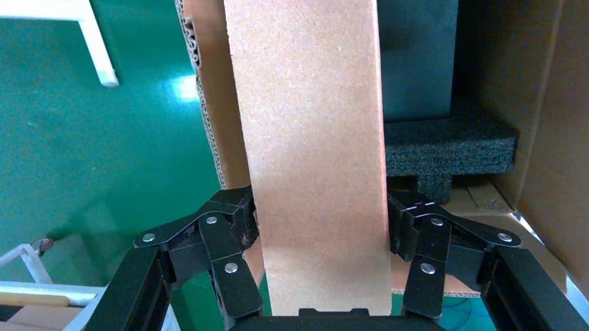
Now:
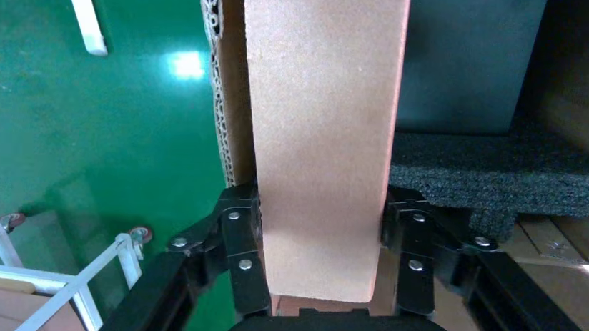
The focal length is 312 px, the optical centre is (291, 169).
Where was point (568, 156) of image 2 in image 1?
[488, 128]
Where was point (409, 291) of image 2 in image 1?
on the gripper
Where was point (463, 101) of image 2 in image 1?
[408, 93]
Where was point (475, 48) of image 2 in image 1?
[410, 51]
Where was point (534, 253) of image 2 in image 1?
[474, 208]
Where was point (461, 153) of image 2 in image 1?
[406, 134]
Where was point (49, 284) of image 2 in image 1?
[81, 296]
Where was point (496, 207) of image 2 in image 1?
[434, 172]
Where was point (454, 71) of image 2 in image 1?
[397, 70]
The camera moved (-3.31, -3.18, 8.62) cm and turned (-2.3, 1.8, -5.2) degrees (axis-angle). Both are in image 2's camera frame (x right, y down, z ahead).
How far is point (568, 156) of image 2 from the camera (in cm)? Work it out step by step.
In image 1: (488, 128)
Lens distortion: small
Corrected for the turn = (488, 128) rotated by (2.3, -1.8, 5.2) degrees = (479, 133)
Parallax in x = 479 - 568 = -89 px
Pixels from centre = 479 - 291 = 188 px
Depth = (focal length · move right - pixels from centre · move ahead) / parallax = (312 · (-3.31) - 188 · 8.62) / (-89) = (-1032.72 - 1620.56) / (-89) = -2653.28 / (-89) = 29.8 cm
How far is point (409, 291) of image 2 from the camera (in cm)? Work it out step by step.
In image 1: it moves with the camera, so can't triangulate
Depth by eye ≈ 8.7 cm
